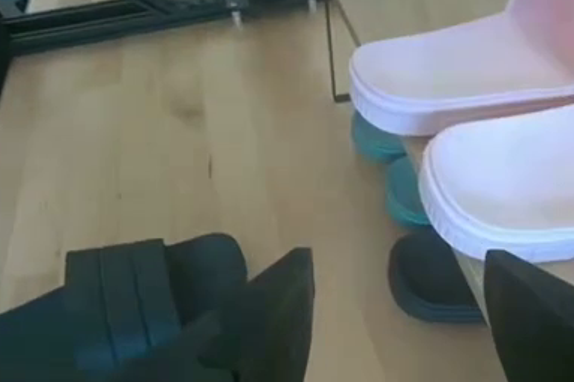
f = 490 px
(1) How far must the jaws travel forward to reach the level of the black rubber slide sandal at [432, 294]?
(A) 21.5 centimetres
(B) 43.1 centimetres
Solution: A
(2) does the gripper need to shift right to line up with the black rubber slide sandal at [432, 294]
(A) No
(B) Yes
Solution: B
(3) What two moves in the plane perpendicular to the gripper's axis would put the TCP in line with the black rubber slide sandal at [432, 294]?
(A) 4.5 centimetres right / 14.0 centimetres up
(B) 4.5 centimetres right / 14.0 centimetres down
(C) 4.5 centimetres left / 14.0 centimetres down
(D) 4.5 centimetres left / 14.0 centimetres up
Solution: B
